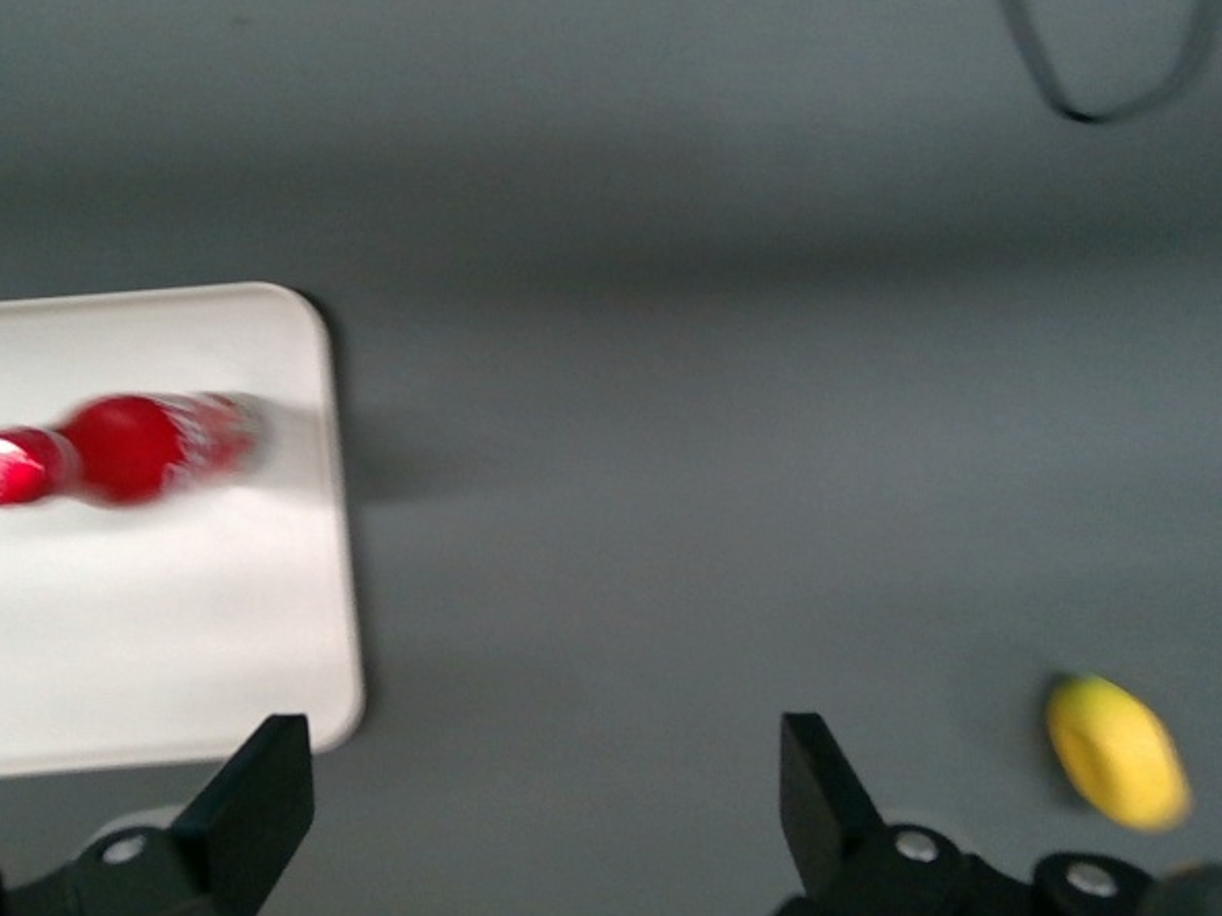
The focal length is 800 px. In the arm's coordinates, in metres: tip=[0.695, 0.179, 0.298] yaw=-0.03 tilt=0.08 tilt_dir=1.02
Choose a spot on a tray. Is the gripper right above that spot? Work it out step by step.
Tray: pixel (145, 623)
Where the gripper would land: (550, 520)
Offset right in the image: about -0.232 m
Offset up in the image: about -0.053 m
Image right, in the arm's axes = (cos(yaw), sin(yaw)) = (cos(-0.03), sin(-0.03)) = (1.000, -0.030)
Image up, in the arm's axes = (-sin(yaw), cos(yaw)) = (0.030, 1.000)
Move = offset right * image right + offset up * image up = -0.232 * (1.000, -0.030) + (-0.053) * (0.030, 1.000) = (-0.234, -0.046) m
Target = tip + move = (0.695, 0.179) + (-0.234, -0.046) = (0.461, 0.133) m
Length of the move = sqrt((-0.234)^2 + (-0.046)^2) = 0.238 m
Lined up (within 0.02 m)? 0.238 >= 0.02, so no
